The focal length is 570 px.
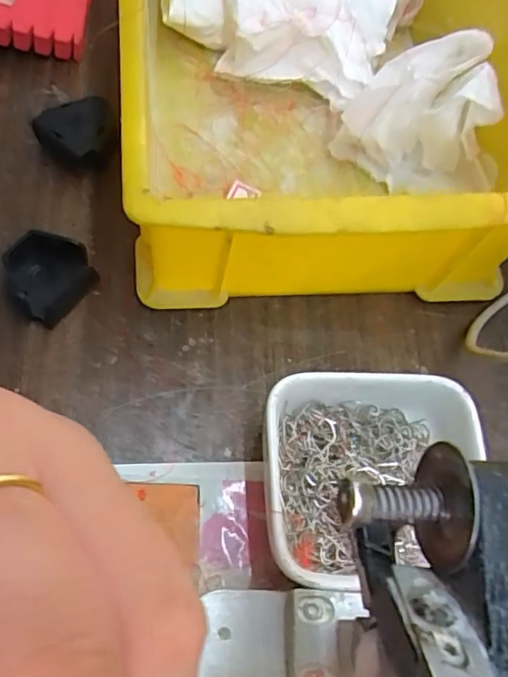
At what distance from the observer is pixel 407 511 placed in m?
0.110

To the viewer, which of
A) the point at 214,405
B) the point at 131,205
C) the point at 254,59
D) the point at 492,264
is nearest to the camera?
the point at 131,205

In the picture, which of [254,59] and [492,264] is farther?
[254,59]

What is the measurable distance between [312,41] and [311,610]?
268 mm

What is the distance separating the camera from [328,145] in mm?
320

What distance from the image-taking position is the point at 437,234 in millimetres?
225

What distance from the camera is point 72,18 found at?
1.065ft

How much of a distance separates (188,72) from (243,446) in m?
0.215

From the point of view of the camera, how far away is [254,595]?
7.74 inches

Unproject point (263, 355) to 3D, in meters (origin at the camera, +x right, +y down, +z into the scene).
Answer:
(0.001, 0.010, 0.268)

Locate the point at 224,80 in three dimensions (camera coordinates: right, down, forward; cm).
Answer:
(-2.1, -13.9, 32.9)

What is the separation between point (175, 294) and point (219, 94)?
132 mm

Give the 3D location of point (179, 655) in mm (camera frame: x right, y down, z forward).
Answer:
(-11, 44, 74)

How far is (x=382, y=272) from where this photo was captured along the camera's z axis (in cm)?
26.6

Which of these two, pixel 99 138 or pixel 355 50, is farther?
pixel 355 50

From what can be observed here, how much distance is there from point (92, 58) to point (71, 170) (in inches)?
3.31

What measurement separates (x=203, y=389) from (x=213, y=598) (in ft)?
0.304

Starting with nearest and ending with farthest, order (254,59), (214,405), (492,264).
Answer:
(214,405), (492,264), (254,59)

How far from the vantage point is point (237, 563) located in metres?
0.219

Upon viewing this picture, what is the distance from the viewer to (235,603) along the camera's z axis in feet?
0.638

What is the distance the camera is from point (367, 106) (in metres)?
0.290

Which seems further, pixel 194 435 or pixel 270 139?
pixel 270 139

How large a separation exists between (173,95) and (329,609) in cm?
26.7
